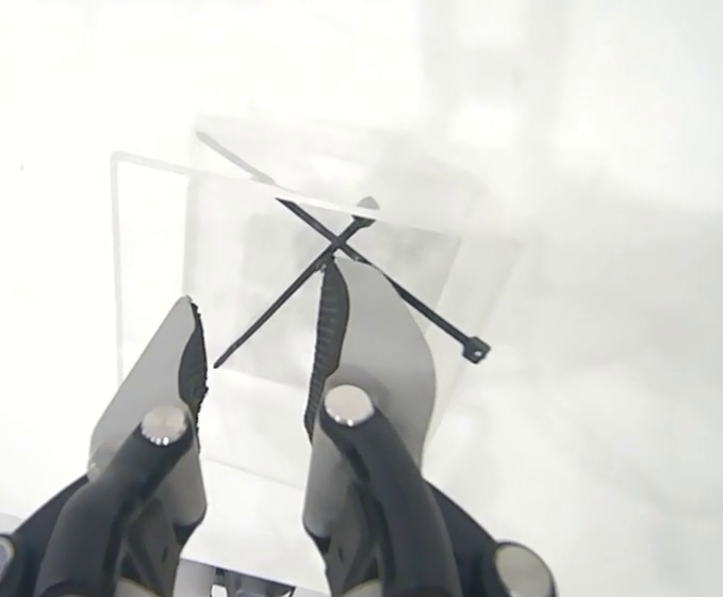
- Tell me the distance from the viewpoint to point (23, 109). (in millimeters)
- 136 mm
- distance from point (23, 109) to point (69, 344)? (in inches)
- 3.6 in
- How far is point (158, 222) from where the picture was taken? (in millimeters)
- 149 mm
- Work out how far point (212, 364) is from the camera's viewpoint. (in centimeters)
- 17.4 cm
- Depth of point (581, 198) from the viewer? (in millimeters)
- 134 mm
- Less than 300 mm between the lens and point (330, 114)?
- Yes
